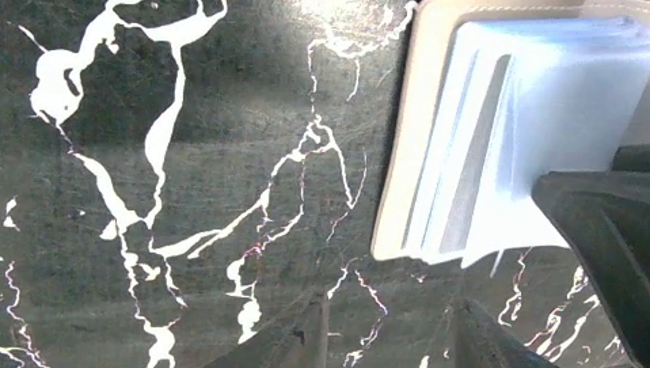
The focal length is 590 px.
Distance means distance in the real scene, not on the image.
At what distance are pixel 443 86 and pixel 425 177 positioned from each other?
0.03 metres

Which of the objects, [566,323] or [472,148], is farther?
[566,323]

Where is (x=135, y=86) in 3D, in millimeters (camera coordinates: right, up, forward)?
(-49, 25, 165)

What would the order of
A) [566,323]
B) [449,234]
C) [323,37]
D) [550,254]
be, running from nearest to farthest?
[323,37], [449,234], [550,254], [566,323]

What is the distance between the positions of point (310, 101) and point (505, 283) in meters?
0.15

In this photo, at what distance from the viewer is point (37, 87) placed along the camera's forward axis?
0.518 feet

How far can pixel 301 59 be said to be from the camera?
0.566 feet

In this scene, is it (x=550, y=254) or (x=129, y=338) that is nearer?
(x=129, y=338)

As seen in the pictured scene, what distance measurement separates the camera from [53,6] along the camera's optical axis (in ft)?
0.48

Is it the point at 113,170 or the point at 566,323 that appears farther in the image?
the point at 566,323

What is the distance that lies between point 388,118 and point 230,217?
0.06m

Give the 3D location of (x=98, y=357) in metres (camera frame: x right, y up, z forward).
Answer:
(-0.083, -0.064, 0.222)

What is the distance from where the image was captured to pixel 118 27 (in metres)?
0.15

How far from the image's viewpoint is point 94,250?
0.19m

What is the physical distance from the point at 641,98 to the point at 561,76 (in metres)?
0.04

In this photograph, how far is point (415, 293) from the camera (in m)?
0.26

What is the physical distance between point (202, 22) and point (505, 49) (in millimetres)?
89

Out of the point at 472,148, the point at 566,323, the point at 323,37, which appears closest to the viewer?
the point at 323,37

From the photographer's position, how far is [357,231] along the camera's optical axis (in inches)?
8.70

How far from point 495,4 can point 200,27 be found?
84 millimetres

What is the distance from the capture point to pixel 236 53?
167mm

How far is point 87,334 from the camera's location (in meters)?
0.21

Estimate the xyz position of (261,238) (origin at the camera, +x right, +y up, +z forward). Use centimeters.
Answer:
(-2.2, -1.9, 20.9)
